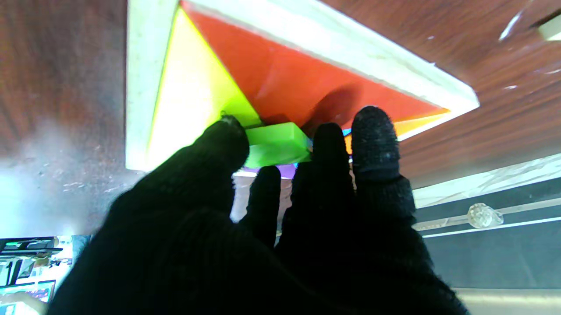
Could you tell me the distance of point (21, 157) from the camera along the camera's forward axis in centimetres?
14.3

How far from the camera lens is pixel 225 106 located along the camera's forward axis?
104 mm

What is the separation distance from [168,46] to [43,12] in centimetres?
3.5

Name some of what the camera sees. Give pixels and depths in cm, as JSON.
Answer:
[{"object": "yellow triangle", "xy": [192, 87], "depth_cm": 9.2}, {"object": "red triangle", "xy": [306, 70], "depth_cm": 9.0}]

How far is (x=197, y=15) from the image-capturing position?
6.5 cm

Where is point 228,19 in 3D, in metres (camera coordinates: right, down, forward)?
(-0.016, -0.038, 0.068)

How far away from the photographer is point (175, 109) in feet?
0.34

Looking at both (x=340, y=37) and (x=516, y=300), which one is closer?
(x=340, y=37)

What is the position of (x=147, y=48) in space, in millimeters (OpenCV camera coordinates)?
(-43, -33, 75)

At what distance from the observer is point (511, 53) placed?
0.350ft

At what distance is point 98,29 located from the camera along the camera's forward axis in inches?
2.91

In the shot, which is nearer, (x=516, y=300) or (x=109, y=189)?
(x=109, y=189)

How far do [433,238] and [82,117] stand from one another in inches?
20.76

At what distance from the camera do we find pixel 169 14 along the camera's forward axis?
0.07 metres

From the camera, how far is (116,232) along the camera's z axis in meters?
0.06

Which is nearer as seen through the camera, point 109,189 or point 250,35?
point 250,35

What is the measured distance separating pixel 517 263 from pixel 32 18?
0.55m

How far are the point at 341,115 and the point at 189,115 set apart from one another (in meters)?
0.07
